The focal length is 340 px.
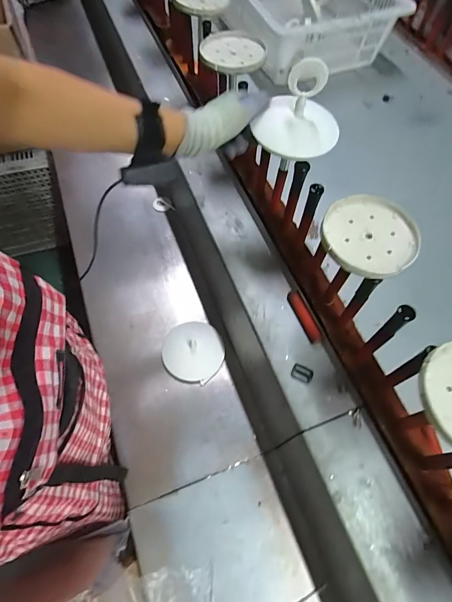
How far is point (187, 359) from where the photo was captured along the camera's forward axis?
2.230 feet

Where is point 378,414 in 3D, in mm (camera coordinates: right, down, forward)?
(210, 156, 473)

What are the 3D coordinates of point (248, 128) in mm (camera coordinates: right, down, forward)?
(31, -236, 473)

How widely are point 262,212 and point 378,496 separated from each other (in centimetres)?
47.2

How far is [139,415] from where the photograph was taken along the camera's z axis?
0.657 m

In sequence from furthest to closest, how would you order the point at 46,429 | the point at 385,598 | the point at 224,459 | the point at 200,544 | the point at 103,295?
the point at 103,295 → the point at 224,459 → the point at 200,544 → the point at 385,598 → the point at 46,429

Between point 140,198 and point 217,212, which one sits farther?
point 140,198

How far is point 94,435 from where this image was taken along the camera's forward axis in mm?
488

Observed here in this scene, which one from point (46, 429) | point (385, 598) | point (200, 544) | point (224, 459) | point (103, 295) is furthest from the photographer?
point (103, 295)

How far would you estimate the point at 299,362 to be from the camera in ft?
1.713

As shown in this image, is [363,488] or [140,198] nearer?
[363,488]

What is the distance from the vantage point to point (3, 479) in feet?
0.794

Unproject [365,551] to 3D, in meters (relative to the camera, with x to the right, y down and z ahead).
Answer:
(0.166, 0.300, 0.413)

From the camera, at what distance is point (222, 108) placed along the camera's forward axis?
0.444 metres

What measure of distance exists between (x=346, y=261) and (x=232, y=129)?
235 mm

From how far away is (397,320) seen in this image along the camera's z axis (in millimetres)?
395

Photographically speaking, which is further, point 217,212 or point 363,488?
point 217,212

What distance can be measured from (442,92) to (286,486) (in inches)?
37.38

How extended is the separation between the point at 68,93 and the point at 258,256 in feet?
1.192

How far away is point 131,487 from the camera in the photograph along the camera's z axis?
0.593 meters

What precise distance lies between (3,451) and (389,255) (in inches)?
16.02

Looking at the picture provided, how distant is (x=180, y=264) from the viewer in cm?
83.1

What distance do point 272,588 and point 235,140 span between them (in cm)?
67.5
